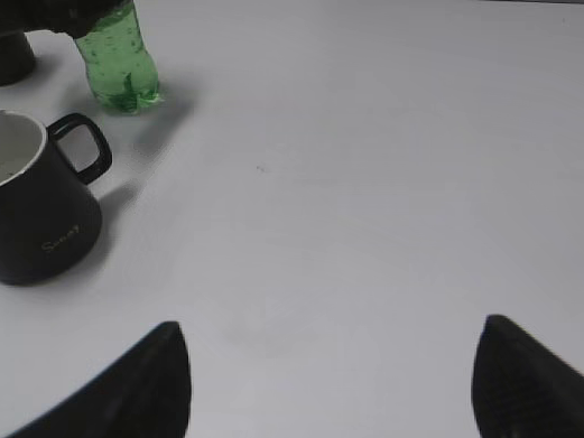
Left or right of the gripper: the mug seen at <39, 212>?
A. right
B. left
B.
Distance from the jaw tips to the mug seen at <39, 212> along the approach axis?
A. 23.4 cm
B. 42.7 cm
C. 78.0 cm
D. 12.8 cm
A.
